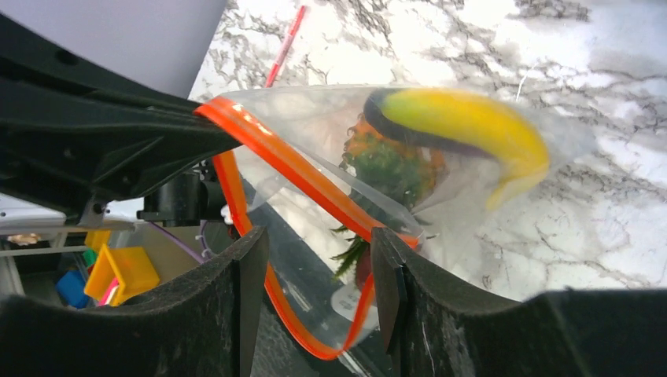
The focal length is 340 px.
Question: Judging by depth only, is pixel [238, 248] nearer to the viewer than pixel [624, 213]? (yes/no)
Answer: Yes

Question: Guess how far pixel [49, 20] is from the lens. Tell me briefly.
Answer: That's 0.507 m.

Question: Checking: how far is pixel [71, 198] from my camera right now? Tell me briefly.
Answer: The camera is 0.175 m from pixel [71, 198].

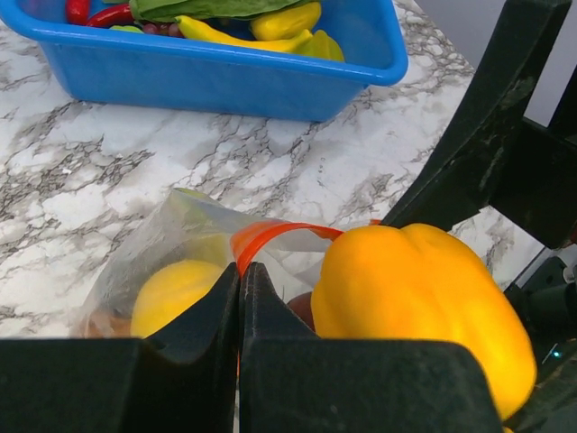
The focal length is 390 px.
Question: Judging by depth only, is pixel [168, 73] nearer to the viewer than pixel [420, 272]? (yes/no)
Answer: No

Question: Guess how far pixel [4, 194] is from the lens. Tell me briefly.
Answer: That's 0.359 m.

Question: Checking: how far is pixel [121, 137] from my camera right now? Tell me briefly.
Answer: The camera is 0.422 m from pixel [121, 137].

